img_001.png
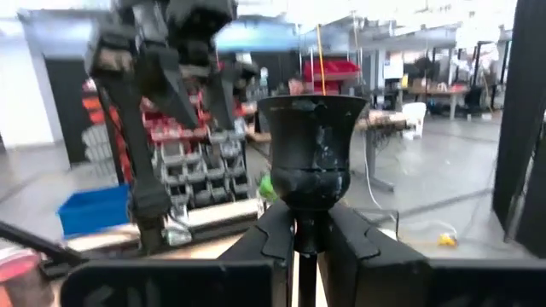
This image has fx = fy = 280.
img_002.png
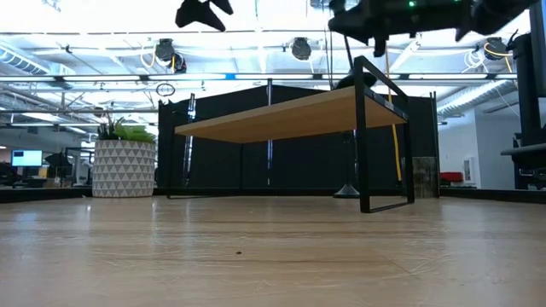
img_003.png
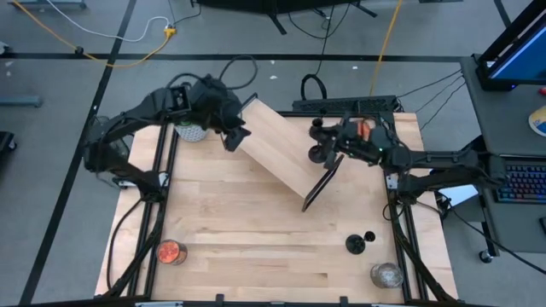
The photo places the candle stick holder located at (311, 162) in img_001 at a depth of 0.3 ft.
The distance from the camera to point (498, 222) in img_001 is 7.5 ft.
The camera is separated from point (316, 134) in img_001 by 0.3 ft.
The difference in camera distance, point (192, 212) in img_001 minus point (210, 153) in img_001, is -5.7 ft.
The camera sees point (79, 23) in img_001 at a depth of 14.6 ft.
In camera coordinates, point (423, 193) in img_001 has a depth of 9.5 ft.
